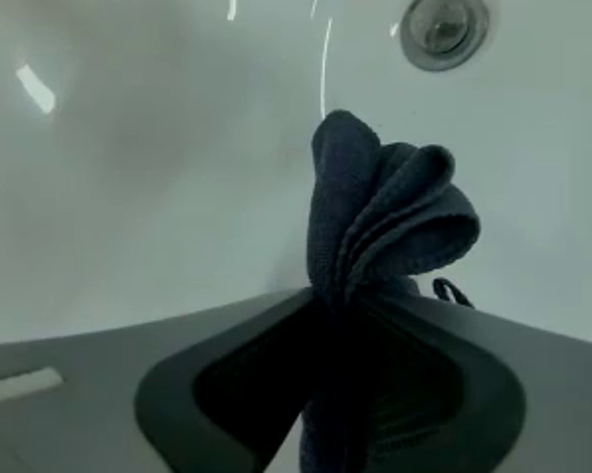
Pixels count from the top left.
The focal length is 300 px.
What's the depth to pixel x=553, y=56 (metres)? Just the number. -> 0.109
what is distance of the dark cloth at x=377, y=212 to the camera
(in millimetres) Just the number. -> 103
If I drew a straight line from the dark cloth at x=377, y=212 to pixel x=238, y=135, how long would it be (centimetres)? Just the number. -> 15.6
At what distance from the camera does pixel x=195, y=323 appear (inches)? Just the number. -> 3.4
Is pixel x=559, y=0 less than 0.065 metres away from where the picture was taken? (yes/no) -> No
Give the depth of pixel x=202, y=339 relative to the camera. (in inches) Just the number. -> 3.2
